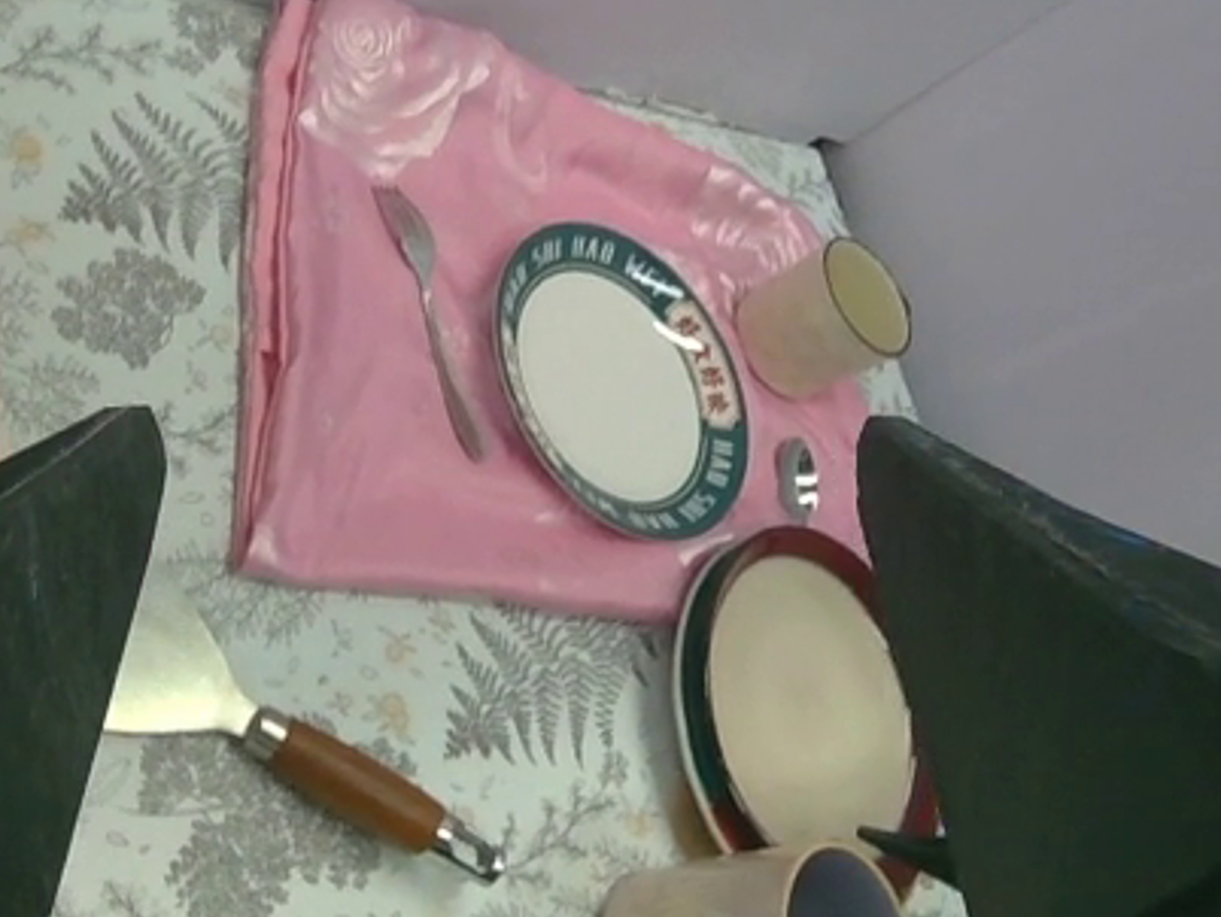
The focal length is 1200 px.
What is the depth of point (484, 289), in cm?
67.5
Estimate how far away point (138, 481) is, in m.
0.144
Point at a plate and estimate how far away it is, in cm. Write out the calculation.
Location: (618, 374)
Opposite edges: (544, 229), (698, 536)
Size in the image = sqrt((698 - 544)^2 + (536 - 229)^2) = 343 px
Physical size ≈ 20.0 cm
Depth = focal length * physical size / size in the image = 1200 * 20.0 / 343 = 70.0 cm
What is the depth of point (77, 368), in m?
0.507
